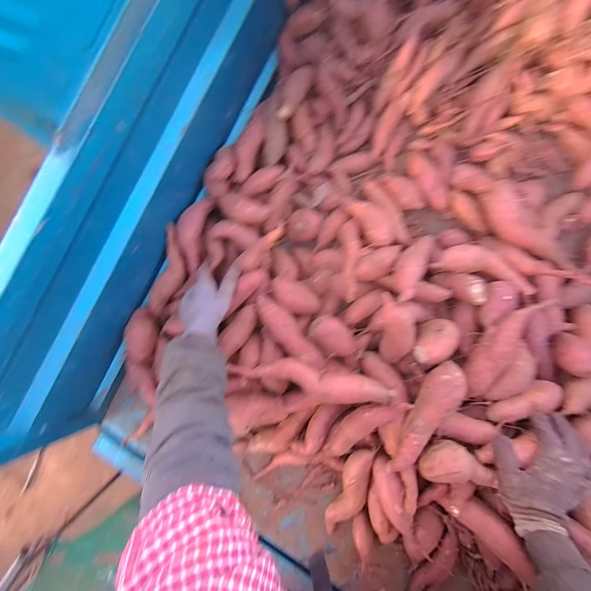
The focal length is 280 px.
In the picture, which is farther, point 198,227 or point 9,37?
point 198,227

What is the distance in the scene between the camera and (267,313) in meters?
0.483

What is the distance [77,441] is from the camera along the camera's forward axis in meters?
1.322

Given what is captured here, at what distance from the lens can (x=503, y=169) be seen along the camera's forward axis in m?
0.520

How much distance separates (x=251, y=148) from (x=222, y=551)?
0.600 m

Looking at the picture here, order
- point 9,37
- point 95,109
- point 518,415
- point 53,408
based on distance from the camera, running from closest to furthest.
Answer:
point 9,37, point 95,109, point 518,415, point 53,408

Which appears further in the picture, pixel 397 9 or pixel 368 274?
pixel 397 9

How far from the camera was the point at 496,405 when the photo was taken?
43.8 centimetres

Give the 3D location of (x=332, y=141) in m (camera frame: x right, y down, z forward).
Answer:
(0.075, -0.316, 0.565)

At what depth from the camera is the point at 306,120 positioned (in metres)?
0.581

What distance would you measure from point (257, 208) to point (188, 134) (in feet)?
0.555

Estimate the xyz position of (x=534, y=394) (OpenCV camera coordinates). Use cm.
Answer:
(37.3, 15.4, 43.1)

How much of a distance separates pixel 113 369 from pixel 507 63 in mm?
968

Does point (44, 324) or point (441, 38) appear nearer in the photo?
point (44, 324)

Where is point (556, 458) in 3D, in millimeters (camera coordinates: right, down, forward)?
(352, 219, 373)

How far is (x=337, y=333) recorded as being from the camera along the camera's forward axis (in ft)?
1.521

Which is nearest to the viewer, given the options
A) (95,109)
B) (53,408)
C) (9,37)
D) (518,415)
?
(9,37)

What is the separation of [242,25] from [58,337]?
64.0 cm

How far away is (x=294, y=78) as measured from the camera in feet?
1.874

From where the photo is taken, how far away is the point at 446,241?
51.2 cm

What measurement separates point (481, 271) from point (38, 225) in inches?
25.09

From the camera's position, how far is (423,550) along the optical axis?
45.5 cm

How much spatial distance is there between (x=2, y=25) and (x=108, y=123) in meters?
0.106
